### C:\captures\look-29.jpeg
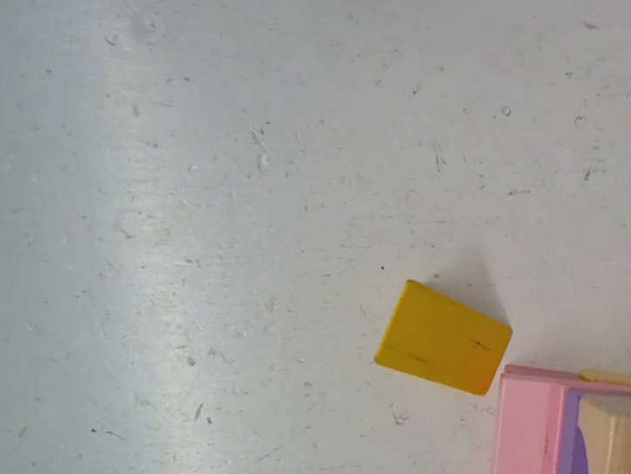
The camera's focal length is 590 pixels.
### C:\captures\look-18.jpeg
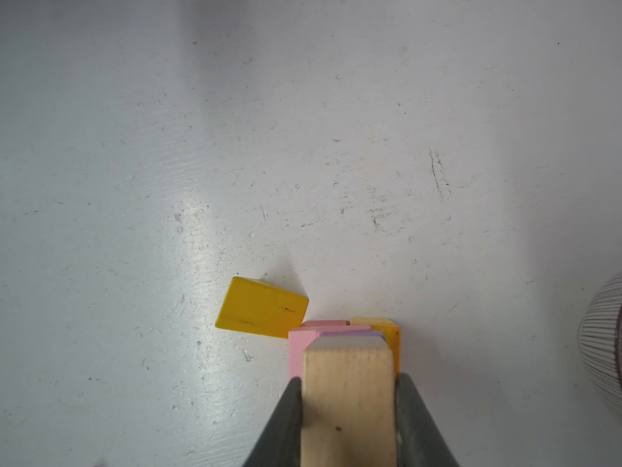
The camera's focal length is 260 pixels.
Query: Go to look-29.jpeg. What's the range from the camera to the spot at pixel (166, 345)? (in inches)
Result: 10.4 inches
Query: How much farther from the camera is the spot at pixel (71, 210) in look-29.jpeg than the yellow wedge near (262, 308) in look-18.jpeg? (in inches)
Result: 4.2 inches
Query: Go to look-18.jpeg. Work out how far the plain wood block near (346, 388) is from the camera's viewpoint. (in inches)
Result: 3.2 inches
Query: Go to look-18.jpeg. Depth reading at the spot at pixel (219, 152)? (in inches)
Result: 8.9 inches
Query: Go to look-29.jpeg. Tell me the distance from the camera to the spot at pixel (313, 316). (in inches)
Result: 9.9 inches
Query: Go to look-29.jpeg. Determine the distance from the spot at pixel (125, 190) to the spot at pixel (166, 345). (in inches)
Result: 2.2 inches
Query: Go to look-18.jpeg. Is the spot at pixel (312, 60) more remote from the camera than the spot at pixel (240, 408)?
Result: yes
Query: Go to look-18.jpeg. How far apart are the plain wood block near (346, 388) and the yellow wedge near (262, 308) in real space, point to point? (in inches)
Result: 3.9 inches
